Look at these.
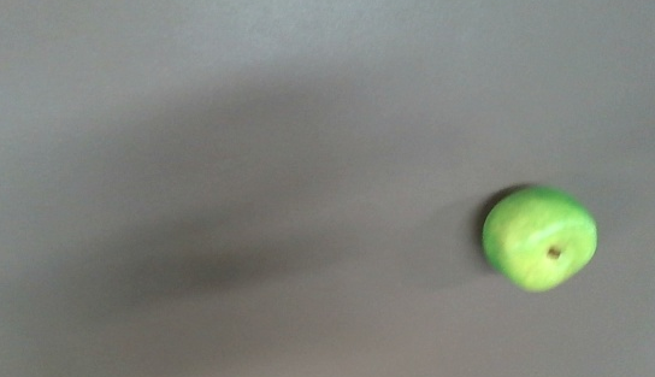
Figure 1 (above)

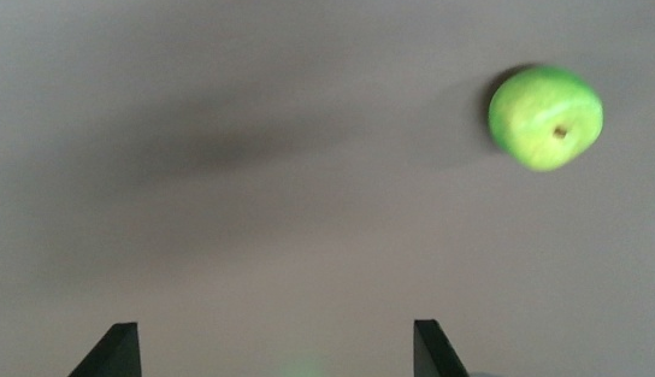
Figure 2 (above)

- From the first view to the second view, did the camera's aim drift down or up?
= down
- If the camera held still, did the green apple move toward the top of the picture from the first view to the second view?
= yes
